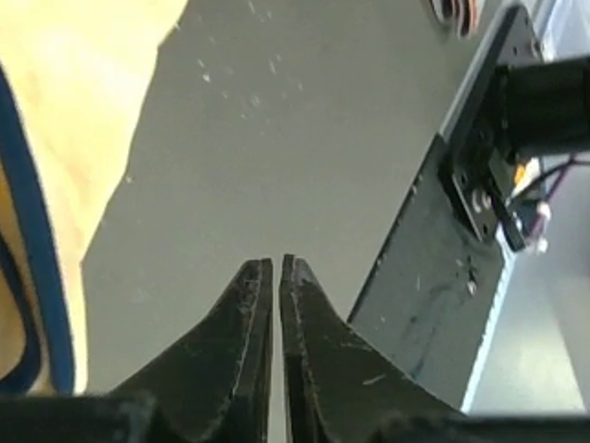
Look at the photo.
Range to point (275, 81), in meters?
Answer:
The depth is 0.30 meters.
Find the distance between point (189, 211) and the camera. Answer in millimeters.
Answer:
About 253 millimeters.
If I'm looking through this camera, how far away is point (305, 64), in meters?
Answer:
Around 0.31 meters.
